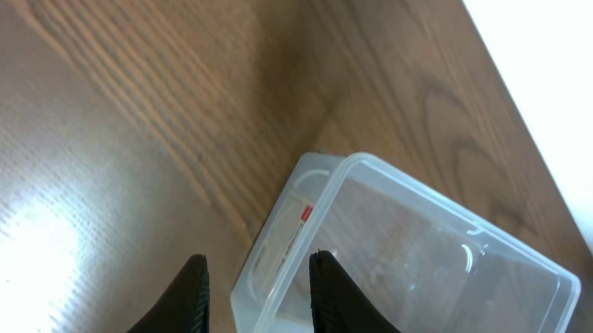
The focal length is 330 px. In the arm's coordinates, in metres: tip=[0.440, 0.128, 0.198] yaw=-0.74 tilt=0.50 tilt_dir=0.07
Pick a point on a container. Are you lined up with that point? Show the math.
Container: at (450, 276)
Where the gripper would land: (191, 167)
Error right in the picture ≈ 0.310 m
Error up in the picture ≈ -0.150 m
Picture right, in the arm's axes = (cos(yaw), sin(yaw)) = (cos(-0.74), sin(-0.74)) = (0.738, -0.674)
Picture up, in the arm's axes = (-sin(yaw), cos(yaw)) = (0.674, 0.738)
Move = error right · picture right + error up · picture up = 0.310 · (0.738, -0.674) + (-0.150) · (0.674, 0.738) = (0.128, -0.320) m
Goal = tip + move = (0.440, 0.128) + (0.128, -0.320) = (0.568, -0.192) m
Length of the move = √(0.128² + (-0.320)²) = 0.345 m
Lined up (within 0.02 m)? 0.345 ≥ 0.02, so no
